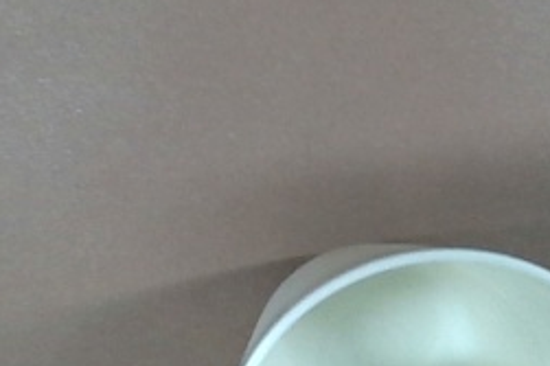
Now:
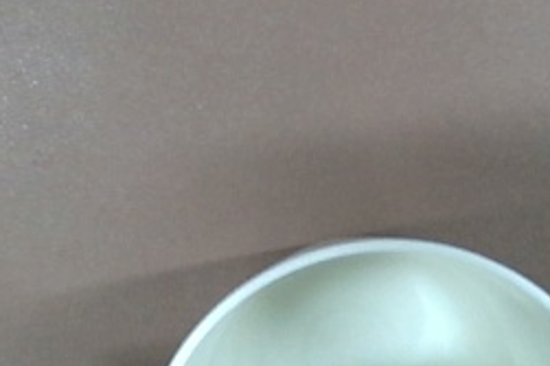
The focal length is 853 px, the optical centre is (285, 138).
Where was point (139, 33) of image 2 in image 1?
[176, 67]
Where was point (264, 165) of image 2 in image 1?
[290, 190]
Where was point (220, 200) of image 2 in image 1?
[249, 222]
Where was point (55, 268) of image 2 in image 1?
[95, 284]
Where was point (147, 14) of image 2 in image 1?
[184, 48]
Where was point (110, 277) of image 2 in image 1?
[146, 293]
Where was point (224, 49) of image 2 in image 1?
[255, 82]
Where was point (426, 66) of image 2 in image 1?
[442, 100]
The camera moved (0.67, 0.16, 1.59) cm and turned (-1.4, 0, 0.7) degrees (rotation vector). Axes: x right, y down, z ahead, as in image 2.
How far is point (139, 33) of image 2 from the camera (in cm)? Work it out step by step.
In image 1: (176, 67)
Lens distortion: small
Corrected for the turn = (176, 67) rotated by (1.4, 0, -0.7) degrees = (175, 47)
Parallax in x = 175 - 139 = 36 px
Pixels from centre = 175 - 285 = -110 px
Depth = (focal length × move right - pixels from centre × move ahead) / parallax = (853 × 0.67 - (-110) × 1.59) / 36 = (571.51 - (-174.9)) / 36 = 746.41 / 36 = 20.7 cm
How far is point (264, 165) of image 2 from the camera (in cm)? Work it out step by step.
In image 1: (290, 190)
Lens distortion: small
Corrected for the turn = (290, 190) rotated by (1.4, 0, -0.7) degrees = (291, 169)
Parallax in x = 291 - 264 = 27 px
Pixels from centre = 291 - 285 = 6 px
Depth = (focal length × move right - pixels from centre × move ahead) / parallax = (853 × 0.67 - 6 × 1.59) / 27 = (571.51 - 9.54) / 27 = 561.97 / 27 = 20.8 cm
